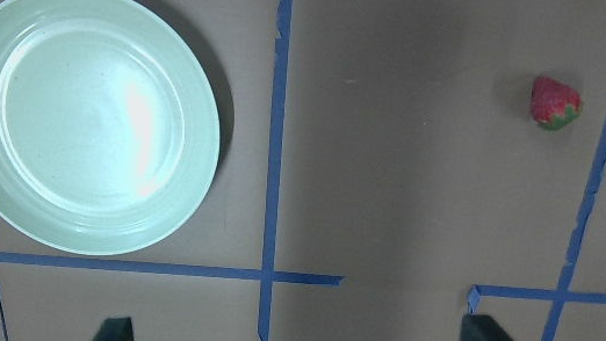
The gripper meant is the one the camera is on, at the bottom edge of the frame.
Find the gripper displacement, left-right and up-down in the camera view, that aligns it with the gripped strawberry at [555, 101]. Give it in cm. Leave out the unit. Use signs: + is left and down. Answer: -18.1, -6.0
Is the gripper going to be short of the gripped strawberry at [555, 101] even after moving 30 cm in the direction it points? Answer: no
